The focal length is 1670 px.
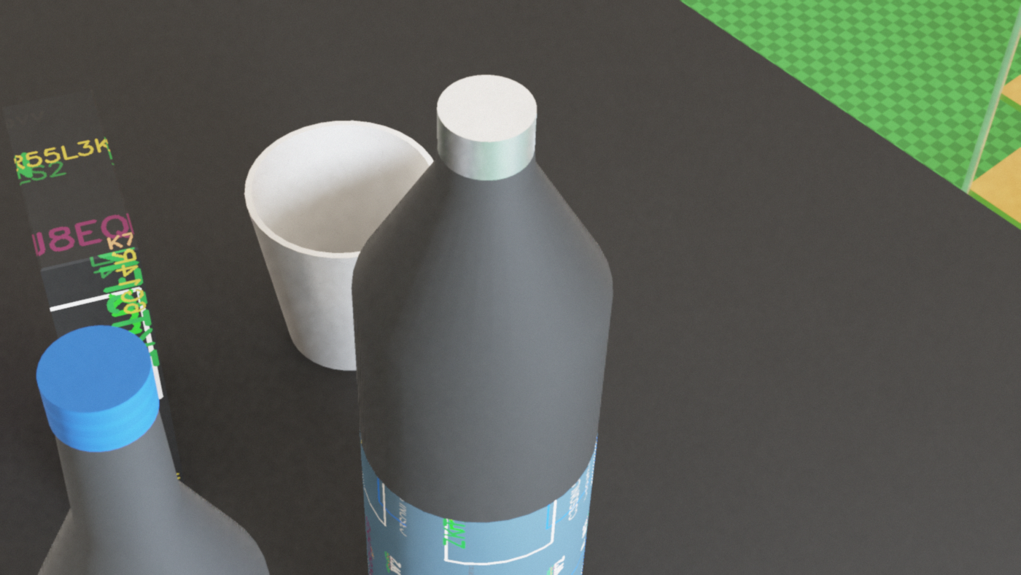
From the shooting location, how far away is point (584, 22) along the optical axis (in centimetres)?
102.3

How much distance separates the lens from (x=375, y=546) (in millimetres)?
644

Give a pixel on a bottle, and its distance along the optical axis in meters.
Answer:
[480, 355], 0.529 meters

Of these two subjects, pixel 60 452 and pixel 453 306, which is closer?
pixel 60 452

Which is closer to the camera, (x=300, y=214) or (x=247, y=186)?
(x=247, y=186)

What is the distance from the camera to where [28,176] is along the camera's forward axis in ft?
2.19

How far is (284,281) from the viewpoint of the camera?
2.579ft

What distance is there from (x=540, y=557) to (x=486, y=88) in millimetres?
195

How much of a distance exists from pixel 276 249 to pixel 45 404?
12.90 inches

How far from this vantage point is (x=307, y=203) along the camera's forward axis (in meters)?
0.83

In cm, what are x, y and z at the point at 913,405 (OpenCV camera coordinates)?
(20.0, 5.8, 83.0)

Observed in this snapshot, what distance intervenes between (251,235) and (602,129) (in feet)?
0.69

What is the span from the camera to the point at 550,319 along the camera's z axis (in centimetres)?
53.2

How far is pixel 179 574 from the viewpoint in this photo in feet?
1.61

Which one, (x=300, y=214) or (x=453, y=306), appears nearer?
(x=453, y=306)

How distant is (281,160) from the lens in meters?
0.81

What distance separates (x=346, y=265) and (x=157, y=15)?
13.03 inches

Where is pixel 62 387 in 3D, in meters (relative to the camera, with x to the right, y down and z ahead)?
(-0.118, 0.026, 0.440)
